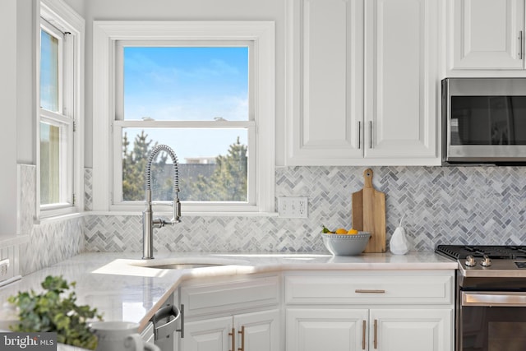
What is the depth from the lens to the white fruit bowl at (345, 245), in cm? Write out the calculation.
Opposite edges: (322, 239), (370, 237)
True span across the line of sight ~ 25.4 cm
Span in pixels = sqrt((370 - 322)**2 + (239 - 237)**2) = 48 px
Focal length ~ 600 px
Depth = focal length * true span / span in pixels = 600 * 25.4 / 48 = 317.5 cm
